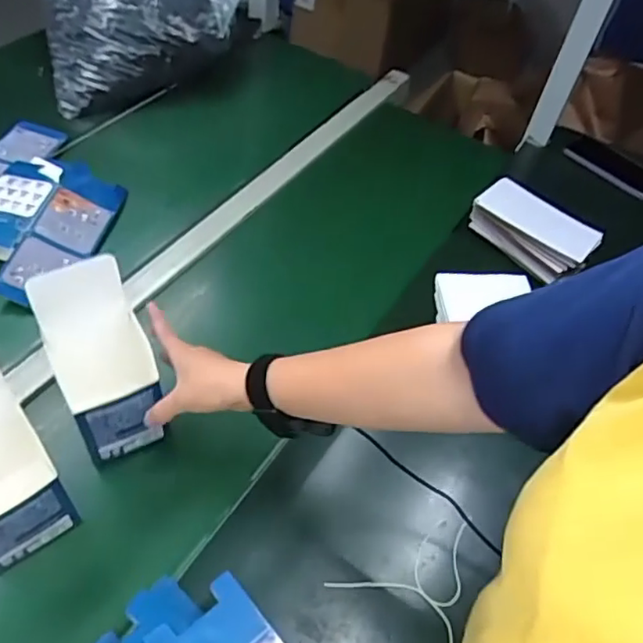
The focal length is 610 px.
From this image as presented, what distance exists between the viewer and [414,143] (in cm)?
107.8

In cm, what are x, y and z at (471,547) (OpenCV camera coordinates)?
(14.3, 21.6, 58.6)

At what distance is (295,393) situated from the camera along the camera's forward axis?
0.509 meters

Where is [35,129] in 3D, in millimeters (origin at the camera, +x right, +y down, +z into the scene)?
(-410, -275, 881)

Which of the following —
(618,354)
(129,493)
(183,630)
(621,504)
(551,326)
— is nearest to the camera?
(621,504)

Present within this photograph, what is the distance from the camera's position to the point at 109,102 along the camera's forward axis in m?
0.953

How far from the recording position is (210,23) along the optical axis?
3.145 ft

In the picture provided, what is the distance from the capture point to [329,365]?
0.498 m

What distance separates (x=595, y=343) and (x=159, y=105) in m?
0.901

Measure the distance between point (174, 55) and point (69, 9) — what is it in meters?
0.161

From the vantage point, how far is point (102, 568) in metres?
0.564

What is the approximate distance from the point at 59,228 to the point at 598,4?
79.8 cm

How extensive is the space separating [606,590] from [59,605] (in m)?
0.474

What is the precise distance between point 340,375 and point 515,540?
0.748 ft

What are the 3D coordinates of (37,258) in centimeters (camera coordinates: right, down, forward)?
(-34.2, -7.6, 73.9)

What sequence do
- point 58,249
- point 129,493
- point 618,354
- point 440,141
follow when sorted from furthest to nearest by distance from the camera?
point 440,141 > point 58,249 > point 129,493 > point 618,354

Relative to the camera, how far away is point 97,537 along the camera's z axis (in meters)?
0.575

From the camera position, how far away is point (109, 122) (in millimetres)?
959

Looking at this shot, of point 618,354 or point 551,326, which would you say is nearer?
point 618,354

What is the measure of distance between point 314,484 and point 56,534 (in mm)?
250

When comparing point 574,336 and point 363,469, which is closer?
point 574,336

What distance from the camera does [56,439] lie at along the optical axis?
1.984ft

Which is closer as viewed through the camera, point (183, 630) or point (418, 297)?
point (183, 630)
